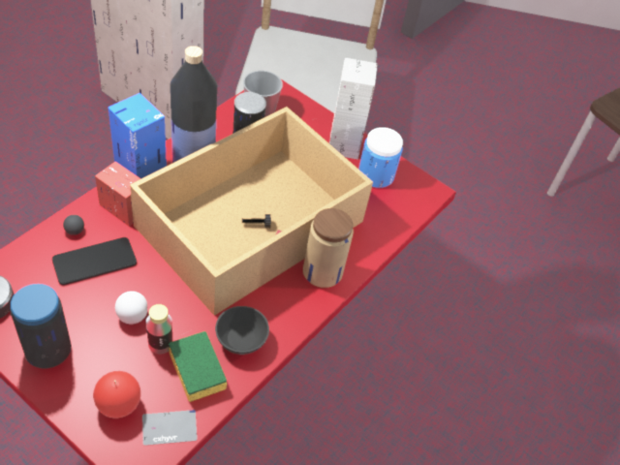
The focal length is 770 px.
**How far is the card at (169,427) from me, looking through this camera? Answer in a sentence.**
The camera is 4.1ft from the card at (169,427).

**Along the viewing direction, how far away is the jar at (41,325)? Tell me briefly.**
Approximately 3.9ft.

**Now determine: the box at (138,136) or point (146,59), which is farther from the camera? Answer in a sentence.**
The more distant is point (146,59).

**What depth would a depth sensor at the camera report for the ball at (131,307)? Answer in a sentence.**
It's 4.3ft away.

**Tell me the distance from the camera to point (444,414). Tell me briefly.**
7.8ft from the camera.

